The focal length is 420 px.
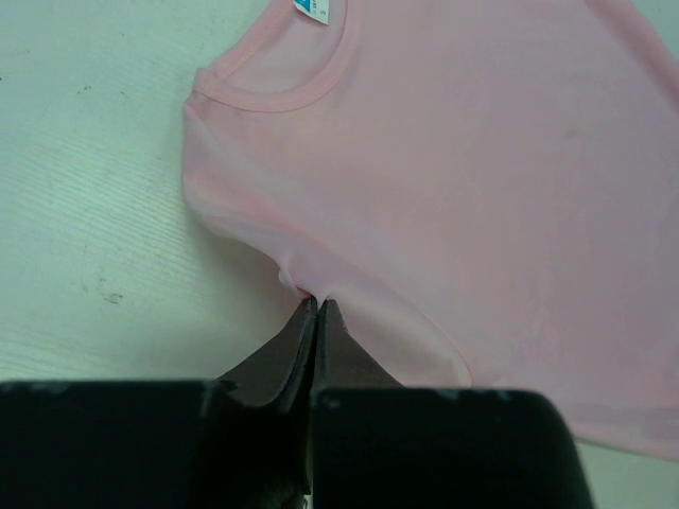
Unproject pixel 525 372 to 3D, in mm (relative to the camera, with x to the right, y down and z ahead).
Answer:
(155, 93, 341)

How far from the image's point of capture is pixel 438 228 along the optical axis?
32.0 cm

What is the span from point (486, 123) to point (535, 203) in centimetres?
8.1

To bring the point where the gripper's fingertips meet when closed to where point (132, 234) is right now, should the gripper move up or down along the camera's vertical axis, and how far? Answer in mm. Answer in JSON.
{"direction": "up", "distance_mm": 31}

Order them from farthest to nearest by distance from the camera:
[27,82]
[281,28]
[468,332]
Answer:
[468,332] > [281,28] > [27,82]

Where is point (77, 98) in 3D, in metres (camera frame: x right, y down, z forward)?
(-0.150, -0.093, 0.238)

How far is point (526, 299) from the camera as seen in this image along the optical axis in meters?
0.347

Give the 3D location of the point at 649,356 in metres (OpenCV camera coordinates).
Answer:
(0.303, 0.094, 0.399)

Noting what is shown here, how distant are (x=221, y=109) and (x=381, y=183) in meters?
0.121

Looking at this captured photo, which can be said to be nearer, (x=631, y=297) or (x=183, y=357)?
(x=183, y=357)

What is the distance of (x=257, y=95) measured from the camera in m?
0.276

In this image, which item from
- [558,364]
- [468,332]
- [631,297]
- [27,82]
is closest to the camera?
[27,82]

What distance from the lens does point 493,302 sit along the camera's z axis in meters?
0.334

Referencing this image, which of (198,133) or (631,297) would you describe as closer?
(198,133)

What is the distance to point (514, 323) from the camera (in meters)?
0.340

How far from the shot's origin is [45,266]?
0.743 ft

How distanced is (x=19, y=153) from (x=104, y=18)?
9.4 centimetres

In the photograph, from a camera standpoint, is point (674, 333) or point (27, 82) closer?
point (27, 82)

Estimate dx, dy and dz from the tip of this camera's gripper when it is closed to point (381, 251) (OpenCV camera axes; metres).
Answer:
(0.037, -0.022, 0.151)

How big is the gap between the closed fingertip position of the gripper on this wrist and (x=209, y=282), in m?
0.131

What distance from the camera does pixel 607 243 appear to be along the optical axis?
389 mm

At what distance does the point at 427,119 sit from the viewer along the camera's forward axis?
0.323 metres

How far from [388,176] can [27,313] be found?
0.240 m

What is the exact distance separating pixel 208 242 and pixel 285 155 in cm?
7.8

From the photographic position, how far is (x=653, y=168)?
422mm

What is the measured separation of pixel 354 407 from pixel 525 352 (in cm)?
35.3

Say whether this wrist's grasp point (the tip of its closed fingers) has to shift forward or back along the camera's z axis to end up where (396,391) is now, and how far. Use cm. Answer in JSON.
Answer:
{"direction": "back", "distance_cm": 11.7}
